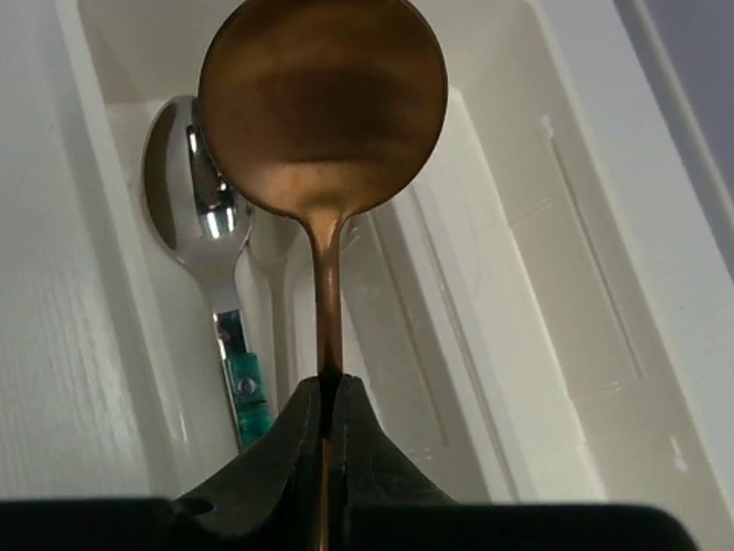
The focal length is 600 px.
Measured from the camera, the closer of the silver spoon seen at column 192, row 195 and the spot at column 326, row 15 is the spot at column 326, row 15.
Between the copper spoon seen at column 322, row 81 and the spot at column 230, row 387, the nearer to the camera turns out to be the copper spoon seen at column 322, row 81.
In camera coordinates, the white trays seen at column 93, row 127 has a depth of 17.6 cm.
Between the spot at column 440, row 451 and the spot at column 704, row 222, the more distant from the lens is the spot at column 704, row 222.
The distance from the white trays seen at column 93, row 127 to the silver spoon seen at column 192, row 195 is 4.8 cm.
